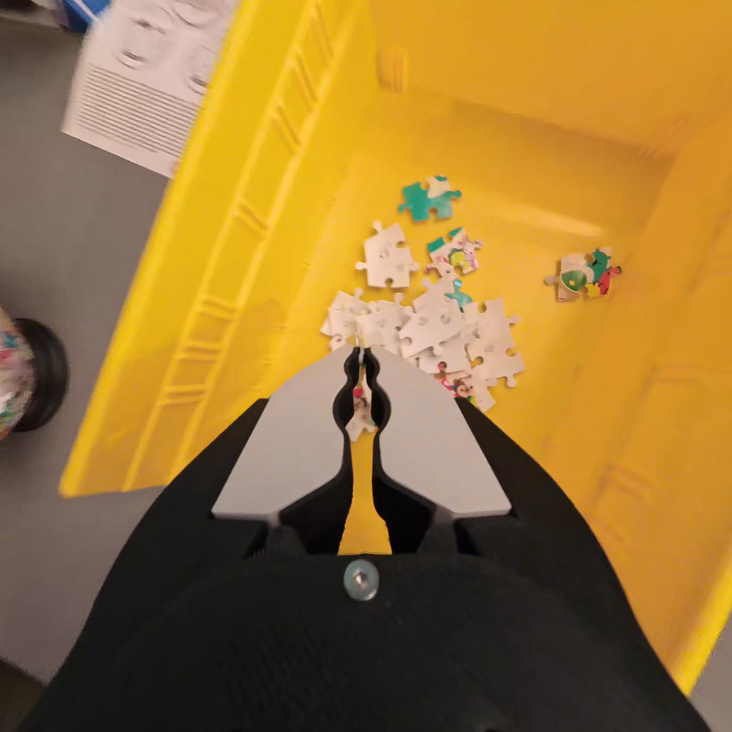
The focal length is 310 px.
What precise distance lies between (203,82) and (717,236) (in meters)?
0.32

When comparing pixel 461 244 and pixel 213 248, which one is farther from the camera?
pixel 461 244

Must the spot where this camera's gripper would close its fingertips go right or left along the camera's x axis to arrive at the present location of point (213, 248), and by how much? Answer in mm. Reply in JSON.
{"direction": "left", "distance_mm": 68}

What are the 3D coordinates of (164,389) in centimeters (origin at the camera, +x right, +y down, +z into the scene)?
(-9.4, 1.1, 14.3)

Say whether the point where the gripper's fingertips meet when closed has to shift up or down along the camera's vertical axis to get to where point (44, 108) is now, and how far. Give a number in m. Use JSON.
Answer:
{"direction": "up", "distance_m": 0.201}

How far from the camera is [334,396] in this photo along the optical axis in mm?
97

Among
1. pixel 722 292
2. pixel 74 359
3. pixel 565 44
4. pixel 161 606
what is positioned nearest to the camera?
pixel 161 606

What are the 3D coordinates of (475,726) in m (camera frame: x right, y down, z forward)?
(0.013, 0.043, 0.037)

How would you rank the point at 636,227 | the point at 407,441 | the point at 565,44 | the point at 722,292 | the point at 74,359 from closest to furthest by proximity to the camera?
1. the point at 407,441
2. the point at 722,292
3. the point at 565,44
4. the point at 636,227
5. the point at 74,359

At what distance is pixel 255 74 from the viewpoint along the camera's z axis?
0.406 feet

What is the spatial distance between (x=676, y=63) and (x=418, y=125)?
0.12 meters

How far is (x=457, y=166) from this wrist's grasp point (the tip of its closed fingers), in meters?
0.14

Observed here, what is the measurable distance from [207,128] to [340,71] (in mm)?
97

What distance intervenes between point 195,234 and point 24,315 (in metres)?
0.24

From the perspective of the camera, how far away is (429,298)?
0.613 ft

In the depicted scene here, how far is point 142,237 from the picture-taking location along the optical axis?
0.23 metres

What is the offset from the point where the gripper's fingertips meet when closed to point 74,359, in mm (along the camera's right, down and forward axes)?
(-228, 2, 96)

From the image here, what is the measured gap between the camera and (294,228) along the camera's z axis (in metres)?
0.18

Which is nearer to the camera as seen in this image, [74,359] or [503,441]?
[503,441]

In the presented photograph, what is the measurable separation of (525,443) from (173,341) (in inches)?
7.84

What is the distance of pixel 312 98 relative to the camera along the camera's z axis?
0.16 metres

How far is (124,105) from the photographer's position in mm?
235

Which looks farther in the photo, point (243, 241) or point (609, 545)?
point (243, 241)

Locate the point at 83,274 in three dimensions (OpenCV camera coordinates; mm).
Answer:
(-222, -72, 241)

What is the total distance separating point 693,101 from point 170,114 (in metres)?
0.32

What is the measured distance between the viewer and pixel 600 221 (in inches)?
7.16

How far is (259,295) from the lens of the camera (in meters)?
0.18
